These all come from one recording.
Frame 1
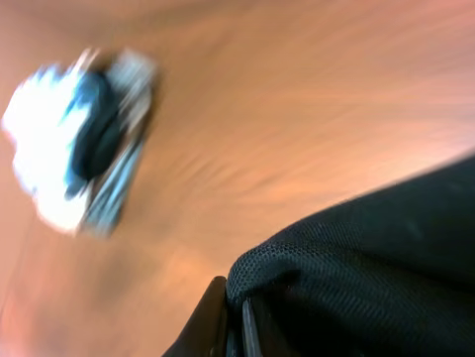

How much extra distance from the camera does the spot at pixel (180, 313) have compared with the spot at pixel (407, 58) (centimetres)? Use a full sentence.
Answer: Depth-wise, the spot at pixel (180, 313) exceeds the spot at pixel (407, 58) by 9.9 cm.
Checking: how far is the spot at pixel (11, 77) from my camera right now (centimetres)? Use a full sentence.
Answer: From the viewpoint of this photo, the spot at pixel (11, 77) is 73.7 cm away.
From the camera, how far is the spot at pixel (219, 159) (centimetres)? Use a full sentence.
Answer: Relative to the camera, the spot at pixel (219, 159) sits at a depth of 43.5 cm.
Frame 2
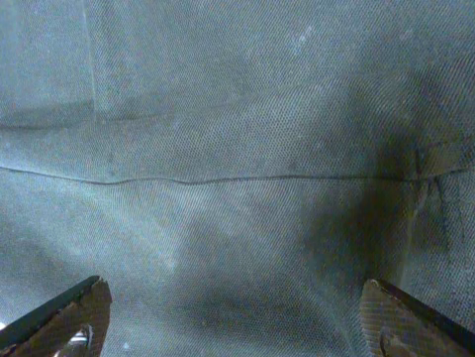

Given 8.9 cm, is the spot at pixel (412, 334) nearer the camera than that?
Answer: Yes
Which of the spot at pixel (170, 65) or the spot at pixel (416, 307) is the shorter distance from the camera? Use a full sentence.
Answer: Comparing the spot at pixel (170, 65) and the spot at pixel (416, 307), the smaller distance from the camera belongs to the spot at pixel (416, 307).
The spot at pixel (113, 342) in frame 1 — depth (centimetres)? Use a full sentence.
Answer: The spot at pixel (113, 342) in frame 1 appears at a camera distance of 47.8 cm.
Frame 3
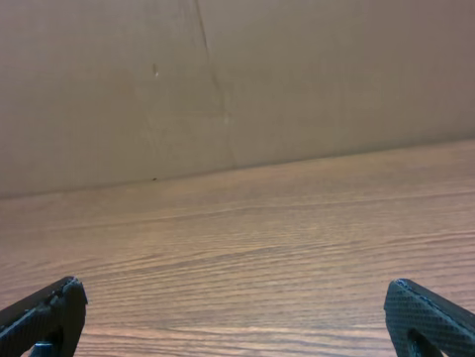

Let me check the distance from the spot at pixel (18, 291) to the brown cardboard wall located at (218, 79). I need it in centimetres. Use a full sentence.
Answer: The Euclidean distance from the spot at pixel (18, 291) to the brown cardboard wall located at (218, 79) measures 44.5 cm.
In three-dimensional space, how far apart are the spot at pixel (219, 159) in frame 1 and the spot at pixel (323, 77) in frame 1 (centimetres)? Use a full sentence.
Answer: Going straight from the spot at pixel (219, 159) in frame 1 to the spot at pixel (323, 77) in frame 1 covers 16.7 cm.
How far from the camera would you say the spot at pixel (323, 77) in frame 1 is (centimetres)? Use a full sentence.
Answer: The depth of the spot at pixel (323, 77) in frame 1 is 36.5 cm.
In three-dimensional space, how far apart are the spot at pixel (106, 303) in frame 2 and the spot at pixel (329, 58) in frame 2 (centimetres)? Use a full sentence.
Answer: In the real scene, the spot at pixel (106, 303) in frame 2 and the spot at pixel (329, 58) in frame 2 are separated by 10.5 cm, point to point.
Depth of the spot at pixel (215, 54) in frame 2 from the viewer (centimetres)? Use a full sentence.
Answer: The spot at pixel (215, 54) in frame 2 sits 12.1 cm from the camera.
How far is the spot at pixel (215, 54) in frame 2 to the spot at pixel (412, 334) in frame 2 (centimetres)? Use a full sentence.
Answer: As the crow flies, the spot at pixel (215, 54) in frame 2 to the spot at pixel (412, 334) in frame 2 is 10.6 cm.
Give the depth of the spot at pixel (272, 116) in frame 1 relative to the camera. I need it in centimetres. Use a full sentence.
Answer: The camera's distance to the spot at pixel (272, 116) in frame 1 comes out to 39.6 cm.
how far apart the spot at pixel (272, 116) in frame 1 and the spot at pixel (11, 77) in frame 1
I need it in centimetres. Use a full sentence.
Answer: The spot at pixel (272, 116) in frame 1 and the spot at pixel (11, 77) in frame 1 are 68.4 cm apart.
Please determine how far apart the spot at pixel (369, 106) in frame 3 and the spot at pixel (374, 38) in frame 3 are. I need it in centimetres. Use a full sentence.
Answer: From the spot at pixel (369, 106) in frame 3 to the spot at pixel (374, 38) in frame 3 it is 11.3 cm.
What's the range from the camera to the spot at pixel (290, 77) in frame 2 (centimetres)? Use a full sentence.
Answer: Seen from the camera, the spot at pixel (290, 77) in frame 2 lies at a depth of 11.2 cm.
